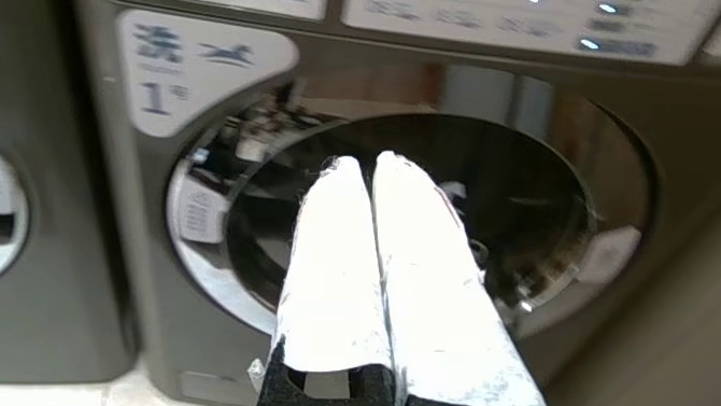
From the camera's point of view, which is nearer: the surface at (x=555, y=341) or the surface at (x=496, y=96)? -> The surface at (x=496, y=96)
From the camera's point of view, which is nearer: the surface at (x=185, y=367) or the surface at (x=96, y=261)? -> The surface at (x=96, y=261)
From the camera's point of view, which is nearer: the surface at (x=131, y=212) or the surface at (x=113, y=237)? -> The surface at (x=131, y=212)
